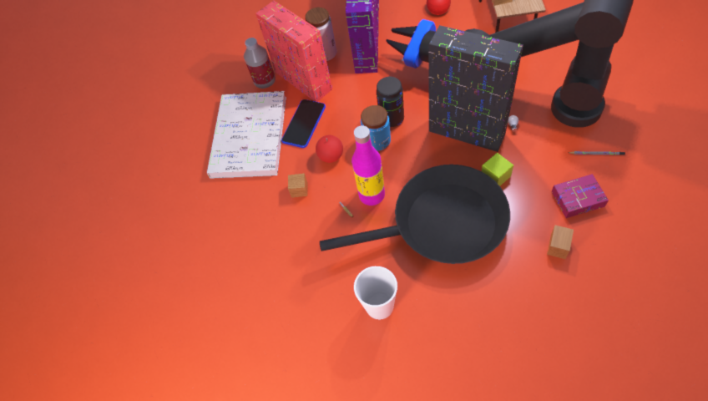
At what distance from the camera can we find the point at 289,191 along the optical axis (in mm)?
1253

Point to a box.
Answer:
[471, 86]

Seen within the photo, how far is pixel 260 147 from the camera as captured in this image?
4.369 feet

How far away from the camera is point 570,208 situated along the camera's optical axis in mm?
1150

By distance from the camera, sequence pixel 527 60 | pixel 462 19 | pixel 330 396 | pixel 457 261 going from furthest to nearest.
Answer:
pixel 462 19 → pixel 527 60 → pixel 457 261 → pixel 330 396

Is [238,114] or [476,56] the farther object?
[238,114]

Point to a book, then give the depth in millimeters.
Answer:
[247, 135], 1355 millimeters

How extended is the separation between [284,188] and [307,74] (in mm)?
284

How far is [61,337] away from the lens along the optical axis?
116.4cm

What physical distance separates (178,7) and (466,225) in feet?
3.657

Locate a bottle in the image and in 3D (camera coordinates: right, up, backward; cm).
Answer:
[367,169], at (2.8, 6.4, -111.9)

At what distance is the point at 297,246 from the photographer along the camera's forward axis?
1.210 metres

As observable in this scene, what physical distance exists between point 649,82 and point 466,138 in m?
0.473

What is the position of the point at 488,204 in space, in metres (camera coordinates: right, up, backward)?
(0.295, -0.008, -1.204)

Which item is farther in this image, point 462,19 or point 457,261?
point 462,19

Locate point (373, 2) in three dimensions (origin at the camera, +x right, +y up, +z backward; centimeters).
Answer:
(4.8, 48.8, -135.9)

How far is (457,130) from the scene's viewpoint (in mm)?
1275

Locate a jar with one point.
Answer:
(326, 28)

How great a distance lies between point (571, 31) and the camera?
1093mm

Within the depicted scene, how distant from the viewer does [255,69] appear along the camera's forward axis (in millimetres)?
1402

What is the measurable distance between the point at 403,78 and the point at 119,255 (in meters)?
0.813
